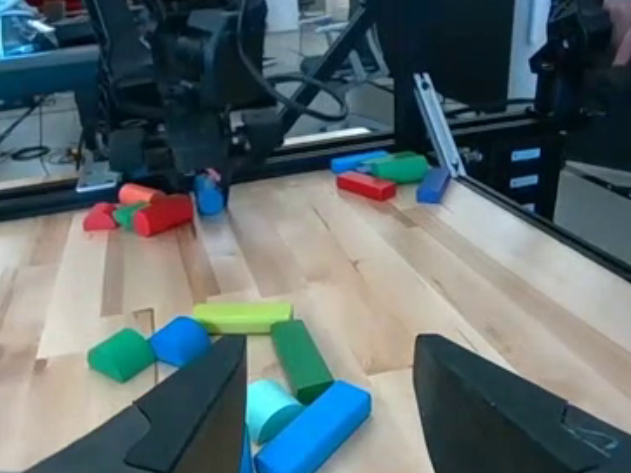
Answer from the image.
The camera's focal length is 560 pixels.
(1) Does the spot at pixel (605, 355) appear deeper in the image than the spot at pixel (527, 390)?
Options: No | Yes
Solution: Yes
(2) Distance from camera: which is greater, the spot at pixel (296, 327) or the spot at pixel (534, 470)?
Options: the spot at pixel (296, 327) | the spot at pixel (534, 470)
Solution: the spot at pixel (296, 327)
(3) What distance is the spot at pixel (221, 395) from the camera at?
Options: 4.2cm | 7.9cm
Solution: 7.9cm
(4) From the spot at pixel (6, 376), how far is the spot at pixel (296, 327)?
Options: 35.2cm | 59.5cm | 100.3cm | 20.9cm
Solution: 20.9cm
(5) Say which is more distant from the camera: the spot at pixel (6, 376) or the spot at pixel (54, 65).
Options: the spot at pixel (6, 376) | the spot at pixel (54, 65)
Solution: the spot at pixel (54, 65)
